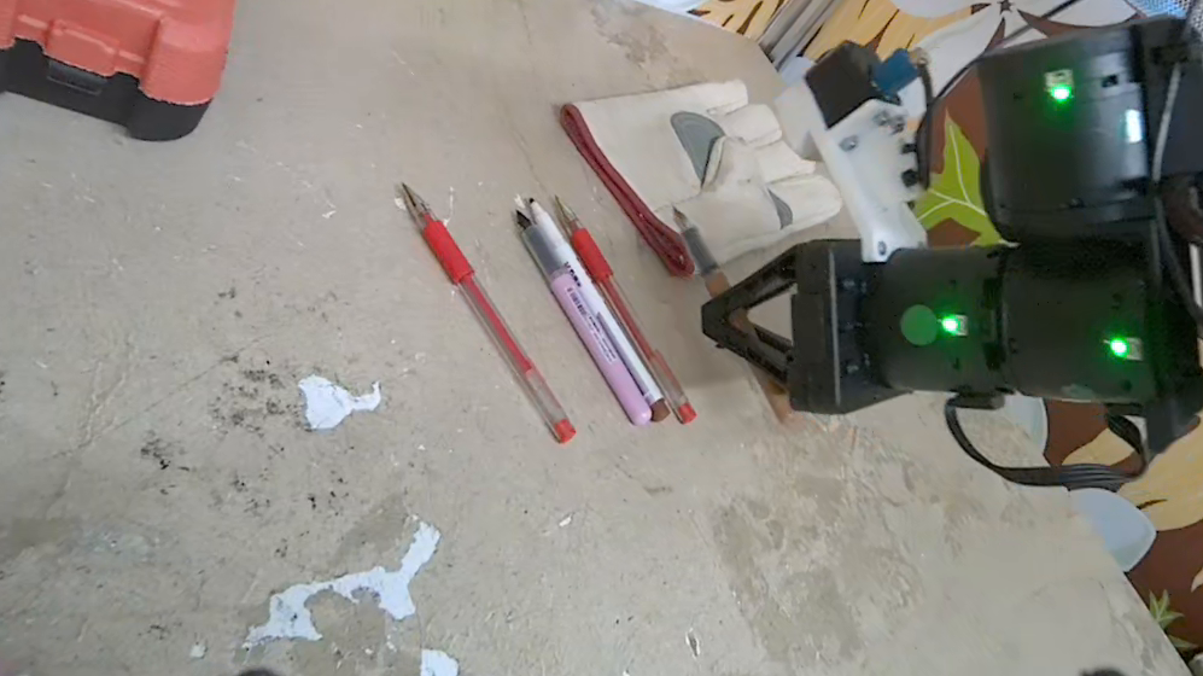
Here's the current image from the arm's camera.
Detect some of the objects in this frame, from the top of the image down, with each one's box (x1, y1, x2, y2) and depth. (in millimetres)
- white work glove: [561, 81, 842, 274]; 582 mm
- pink marker: [515, 205, 652, 425]; 402 mm

